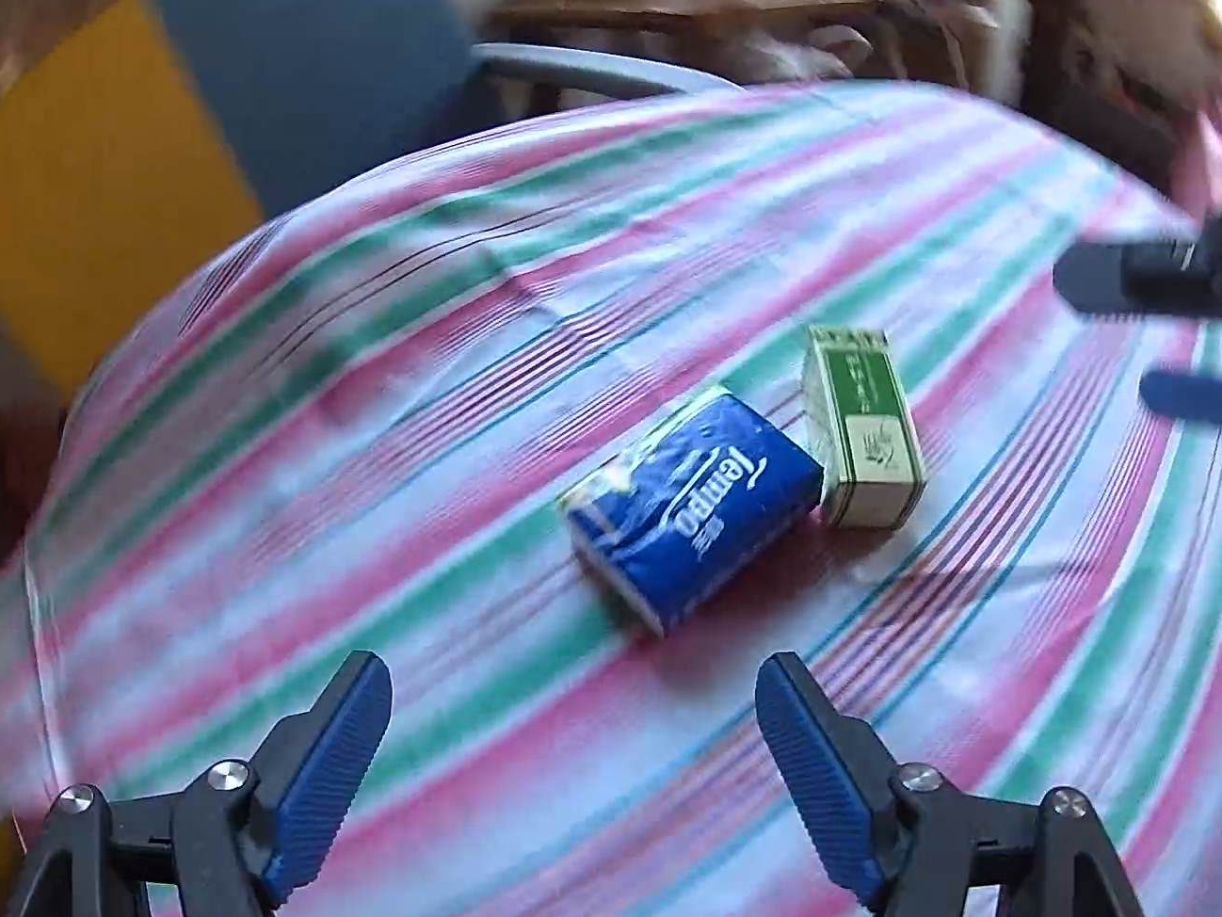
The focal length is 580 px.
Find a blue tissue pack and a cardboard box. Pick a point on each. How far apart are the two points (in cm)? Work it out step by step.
Blue tissue pack: at (713, 485), depth ≈ 18.2 cm
Cardboard box: at (864, 442), depth ≈ 17.5 cm
Offset in the image plane ≈ 5.4 cm
Depth offset = 18.2 − 17.5 = 0.7 cm
Straight-line distance = √(offset in the image plane² + depth offset²) = √(5.4² + 0.7²) = 5.4 cm
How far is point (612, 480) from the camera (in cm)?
19.1
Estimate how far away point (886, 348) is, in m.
0.194
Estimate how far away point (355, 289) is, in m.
0.271
